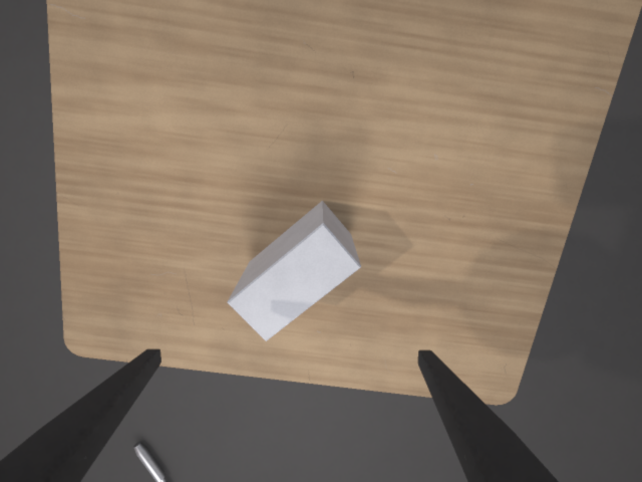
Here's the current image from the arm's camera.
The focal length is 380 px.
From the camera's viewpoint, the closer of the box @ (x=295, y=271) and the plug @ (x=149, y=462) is the box.
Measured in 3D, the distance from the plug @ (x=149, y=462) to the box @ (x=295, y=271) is 223 millimeters.
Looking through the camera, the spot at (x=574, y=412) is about 291 millimeters away.
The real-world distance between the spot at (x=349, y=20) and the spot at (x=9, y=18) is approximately 195 millimeters.
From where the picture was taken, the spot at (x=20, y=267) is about 258 millimeters away.
